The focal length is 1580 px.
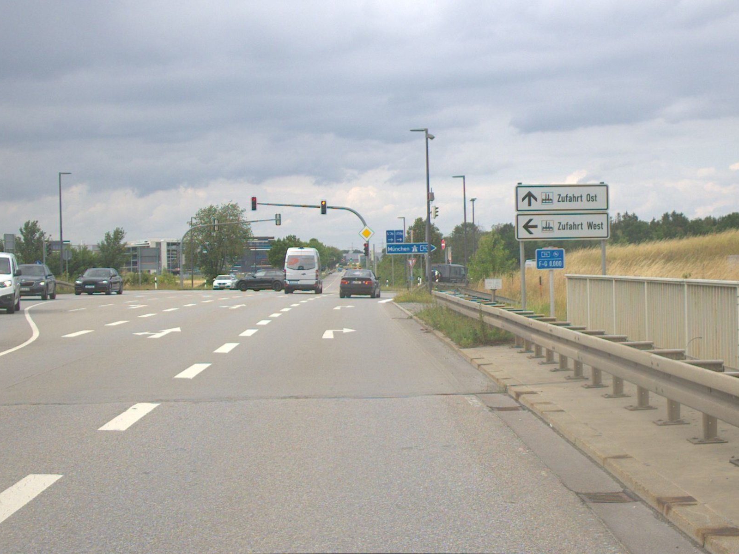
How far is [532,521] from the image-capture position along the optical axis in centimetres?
918

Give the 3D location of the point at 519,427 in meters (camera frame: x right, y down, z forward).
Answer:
(1.39, 1.38, 14.57)

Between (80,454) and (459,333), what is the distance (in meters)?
19.1

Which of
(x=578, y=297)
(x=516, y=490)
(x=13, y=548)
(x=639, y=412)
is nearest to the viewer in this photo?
(x=13, y=548)

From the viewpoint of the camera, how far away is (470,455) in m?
12.4

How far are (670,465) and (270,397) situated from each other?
781 centimetres

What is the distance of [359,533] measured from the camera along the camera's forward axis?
29.1ft

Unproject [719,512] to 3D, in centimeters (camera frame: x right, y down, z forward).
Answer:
(200, 134, 904)

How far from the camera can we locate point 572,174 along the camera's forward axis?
29.4 m

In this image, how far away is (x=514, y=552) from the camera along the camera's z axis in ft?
27.0

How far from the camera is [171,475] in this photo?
11280mm

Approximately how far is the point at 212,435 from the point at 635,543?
6056mm

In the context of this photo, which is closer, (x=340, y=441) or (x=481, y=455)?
(x=481, y=455)

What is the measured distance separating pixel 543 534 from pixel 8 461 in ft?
16.2

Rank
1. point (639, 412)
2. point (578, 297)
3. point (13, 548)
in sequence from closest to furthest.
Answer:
1. point (13, 548)
2. point (639, 412)
3. point (578, 297)

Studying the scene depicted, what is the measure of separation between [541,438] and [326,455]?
2134 millimetres

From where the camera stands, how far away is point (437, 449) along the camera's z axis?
12832 mm

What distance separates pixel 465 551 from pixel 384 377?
12886 millimetres

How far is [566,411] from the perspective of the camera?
15255mm

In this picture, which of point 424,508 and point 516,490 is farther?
point 516,490

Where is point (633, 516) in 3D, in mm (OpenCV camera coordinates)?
(1572, 1414, 9414)

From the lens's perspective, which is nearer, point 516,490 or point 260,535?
point 260,535

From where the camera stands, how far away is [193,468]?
11.5m
